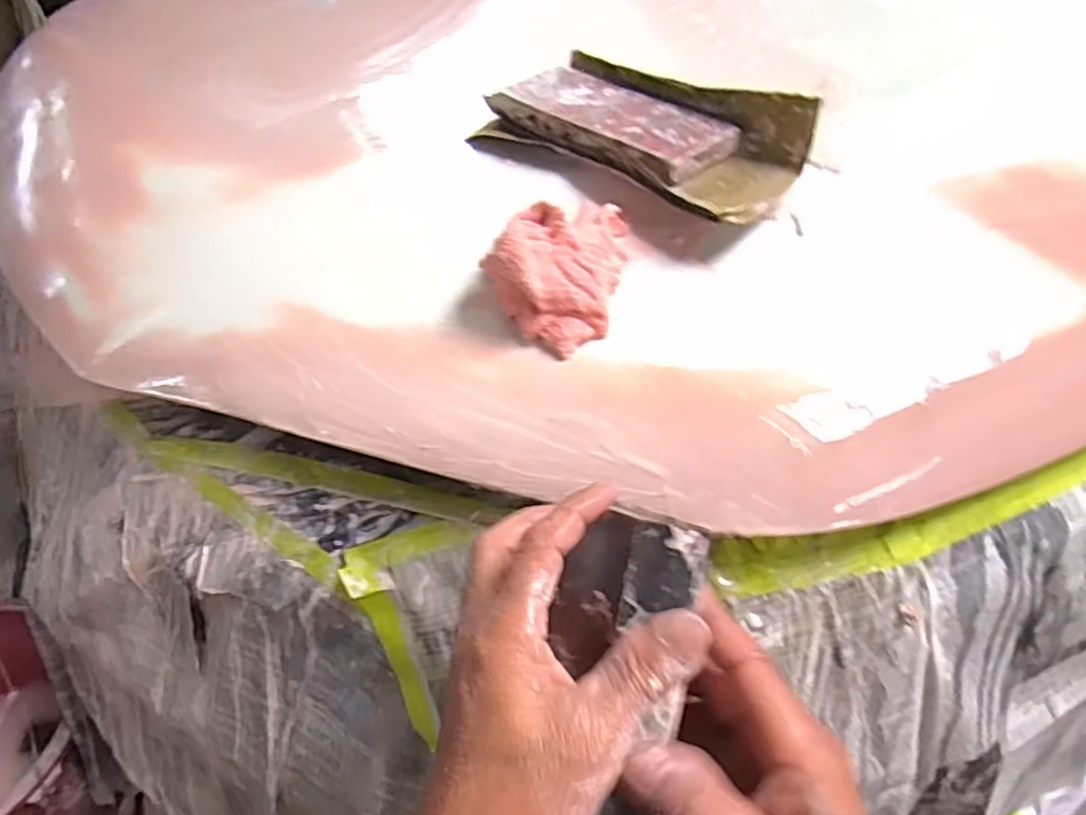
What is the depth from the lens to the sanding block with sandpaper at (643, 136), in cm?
48.6
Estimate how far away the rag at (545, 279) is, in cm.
42.0
